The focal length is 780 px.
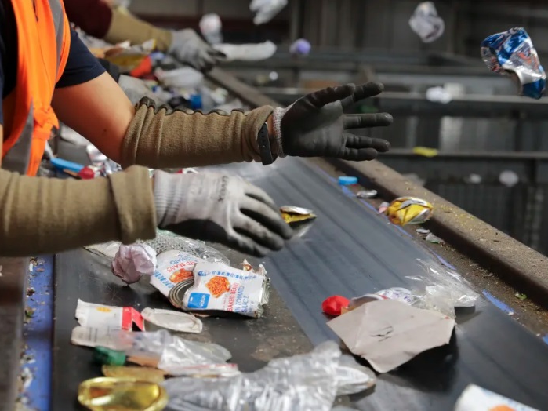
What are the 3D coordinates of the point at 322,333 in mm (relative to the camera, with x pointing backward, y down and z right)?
(-1521, 250, 95)

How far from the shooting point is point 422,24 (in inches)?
218

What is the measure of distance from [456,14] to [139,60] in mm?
8421

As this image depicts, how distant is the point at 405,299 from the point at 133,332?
558 millimetres

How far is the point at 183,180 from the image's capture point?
4.21ft

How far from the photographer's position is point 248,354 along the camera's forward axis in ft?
4.61

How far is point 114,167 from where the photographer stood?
2.60 metres

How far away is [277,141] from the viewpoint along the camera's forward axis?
5.93ft

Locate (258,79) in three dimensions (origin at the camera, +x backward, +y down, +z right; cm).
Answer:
(-584, -94, -12)

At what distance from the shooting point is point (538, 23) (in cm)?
950

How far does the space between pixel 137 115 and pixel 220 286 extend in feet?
1.67

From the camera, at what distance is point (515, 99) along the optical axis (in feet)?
13.8

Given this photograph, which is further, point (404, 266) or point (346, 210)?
point (346, 210)

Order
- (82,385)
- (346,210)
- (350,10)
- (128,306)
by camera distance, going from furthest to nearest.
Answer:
(350,10) → (346,210) → (128,306) → (82,385)

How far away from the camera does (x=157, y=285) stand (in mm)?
1610

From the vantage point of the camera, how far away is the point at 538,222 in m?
4.12

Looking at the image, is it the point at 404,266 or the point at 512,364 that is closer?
the point at 512,364

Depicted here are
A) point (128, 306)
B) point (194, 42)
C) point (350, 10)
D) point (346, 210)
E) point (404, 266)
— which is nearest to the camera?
point (128, 306)

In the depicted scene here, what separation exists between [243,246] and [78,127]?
0.70 metres

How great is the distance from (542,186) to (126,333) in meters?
3.22

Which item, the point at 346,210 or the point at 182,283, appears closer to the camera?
the point at 182,283

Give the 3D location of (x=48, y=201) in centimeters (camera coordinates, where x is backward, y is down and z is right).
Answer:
(-120, -1, -35)

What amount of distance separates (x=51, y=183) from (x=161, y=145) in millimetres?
635
